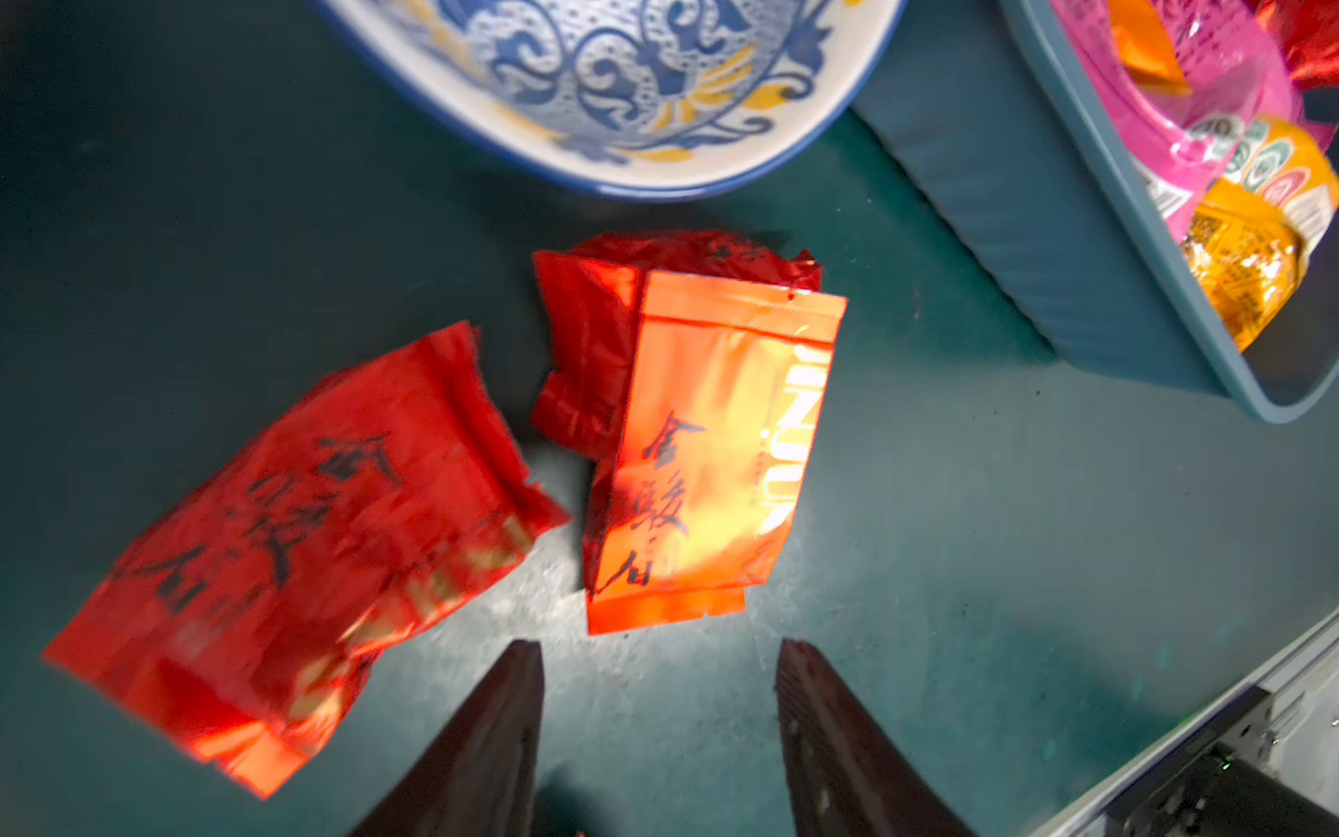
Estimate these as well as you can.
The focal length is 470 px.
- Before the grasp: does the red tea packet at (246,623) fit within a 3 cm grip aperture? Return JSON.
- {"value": false}
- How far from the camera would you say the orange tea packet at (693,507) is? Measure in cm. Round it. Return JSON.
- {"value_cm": 12}
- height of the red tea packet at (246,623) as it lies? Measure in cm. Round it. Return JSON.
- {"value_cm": 3}
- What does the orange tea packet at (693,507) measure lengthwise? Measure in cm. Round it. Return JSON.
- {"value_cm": 9}
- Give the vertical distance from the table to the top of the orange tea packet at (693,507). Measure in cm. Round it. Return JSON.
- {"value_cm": 4}
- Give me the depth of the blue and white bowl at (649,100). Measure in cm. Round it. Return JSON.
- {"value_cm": 11}
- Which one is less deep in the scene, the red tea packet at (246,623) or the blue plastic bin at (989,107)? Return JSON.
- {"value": "red tea packet"}
